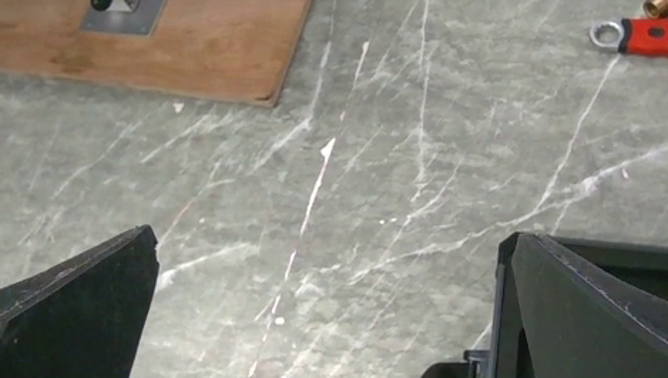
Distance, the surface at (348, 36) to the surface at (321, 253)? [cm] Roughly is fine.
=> 23 centimetres.
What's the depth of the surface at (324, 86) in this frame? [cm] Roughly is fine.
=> 62 centimetres.
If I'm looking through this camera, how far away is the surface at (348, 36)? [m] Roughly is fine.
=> 0.63 metres.
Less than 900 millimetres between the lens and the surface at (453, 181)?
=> Yes.
